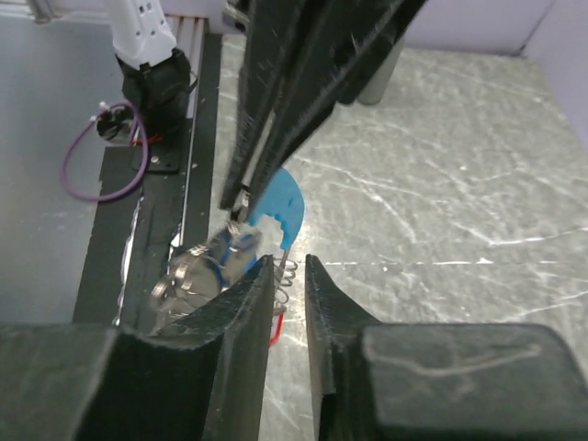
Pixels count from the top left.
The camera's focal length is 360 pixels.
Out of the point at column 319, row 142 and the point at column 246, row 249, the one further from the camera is the point at column 319, row 142.
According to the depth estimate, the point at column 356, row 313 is 87 mm from the camera.
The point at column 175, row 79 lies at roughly 499 mm from the camera.
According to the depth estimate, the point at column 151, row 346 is 39 mm from the camera.
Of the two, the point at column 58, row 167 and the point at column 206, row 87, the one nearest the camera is the point at column 58, row 167.
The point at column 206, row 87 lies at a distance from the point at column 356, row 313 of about 661 mm.
